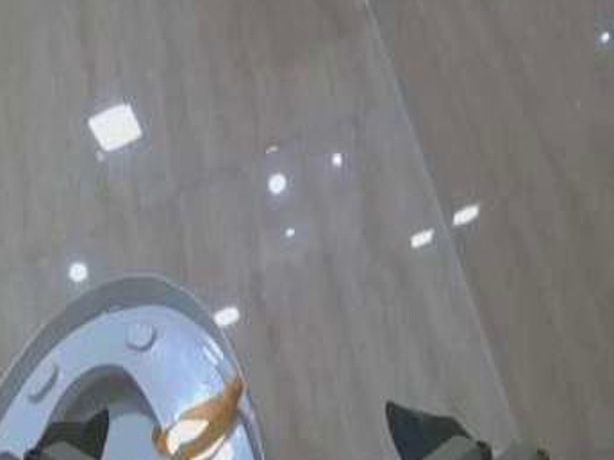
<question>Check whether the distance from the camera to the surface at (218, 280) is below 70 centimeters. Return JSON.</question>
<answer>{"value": false}</answer>
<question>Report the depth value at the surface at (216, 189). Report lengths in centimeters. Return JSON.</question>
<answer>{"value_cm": 97}</answer>
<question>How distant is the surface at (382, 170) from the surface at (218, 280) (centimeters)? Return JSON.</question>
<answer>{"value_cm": 28}</answer>
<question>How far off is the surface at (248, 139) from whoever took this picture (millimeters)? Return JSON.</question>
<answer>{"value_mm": 1005}</answer>
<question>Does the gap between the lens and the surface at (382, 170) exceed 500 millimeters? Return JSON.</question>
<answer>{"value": true}</answer>
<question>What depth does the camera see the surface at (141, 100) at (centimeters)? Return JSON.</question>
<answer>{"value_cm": 110}</answer>
